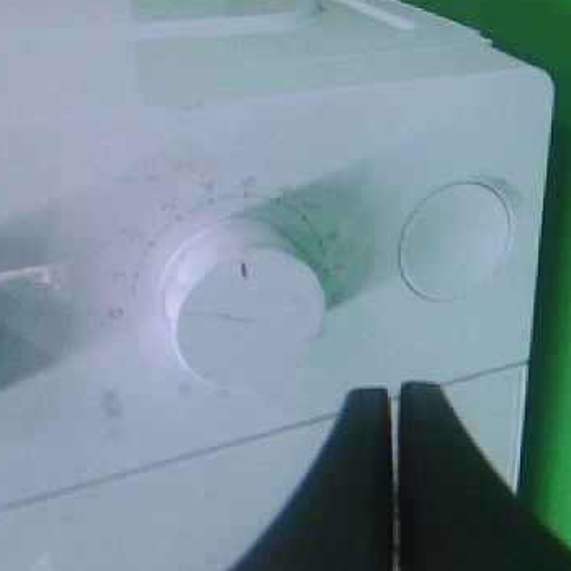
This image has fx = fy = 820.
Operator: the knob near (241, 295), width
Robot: Around 34 mm, I'd say.
